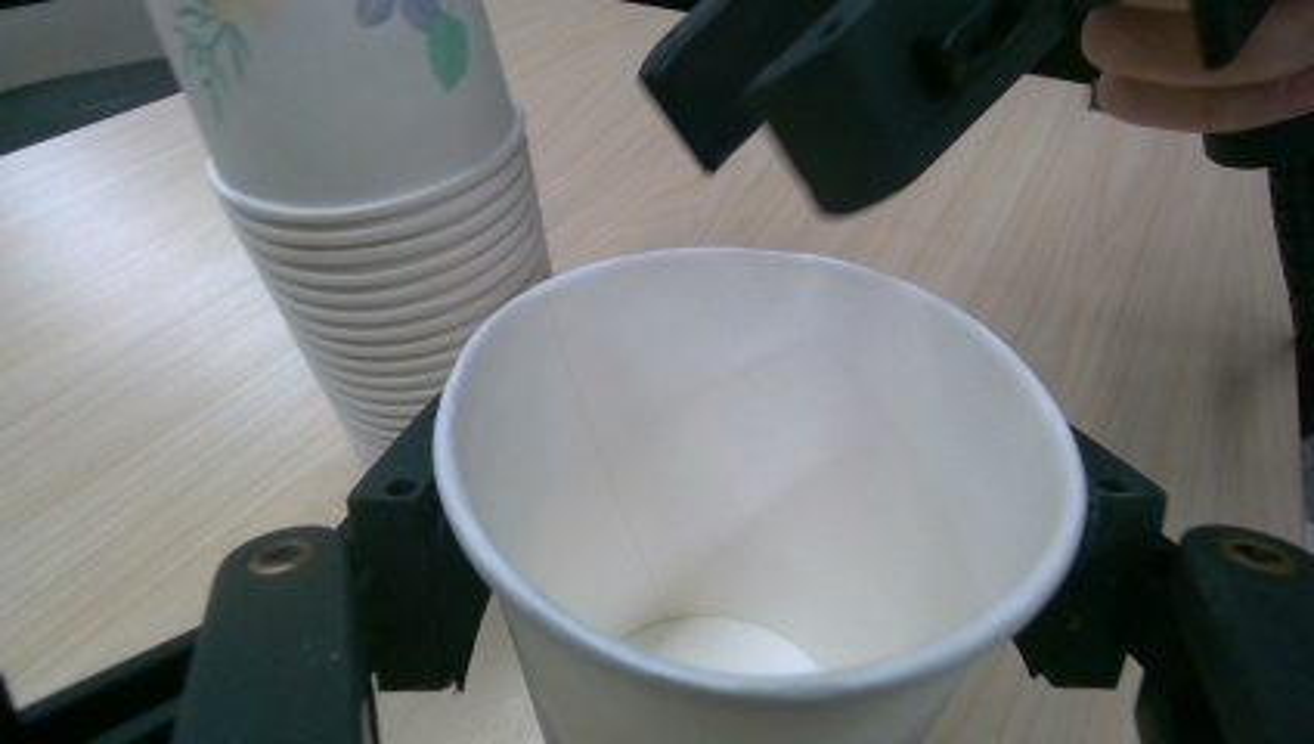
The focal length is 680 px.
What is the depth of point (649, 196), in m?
0.330
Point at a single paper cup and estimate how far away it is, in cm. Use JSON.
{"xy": [760, 497], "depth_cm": 10.7}
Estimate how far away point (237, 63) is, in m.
0.119
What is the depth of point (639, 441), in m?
0.099
